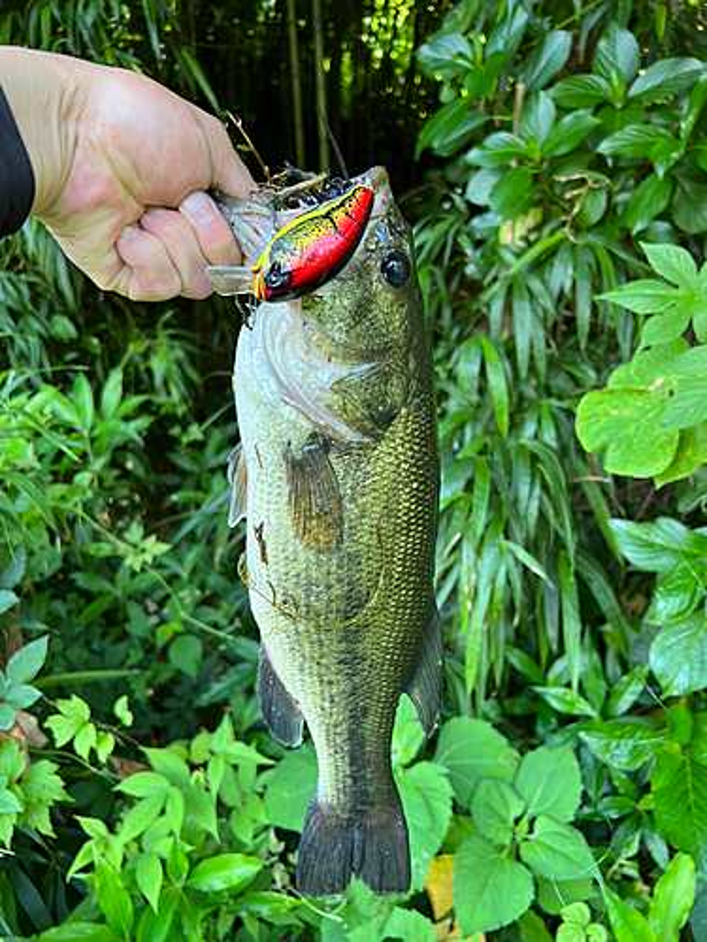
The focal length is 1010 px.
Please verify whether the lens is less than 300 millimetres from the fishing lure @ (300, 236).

No

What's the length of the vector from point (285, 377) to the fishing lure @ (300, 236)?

They're about 122 millimetres apart.

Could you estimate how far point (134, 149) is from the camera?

Estimated at 567 millimetres.

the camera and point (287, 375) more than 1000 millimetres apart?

No

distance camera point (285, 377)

568 millimetres from the camera.

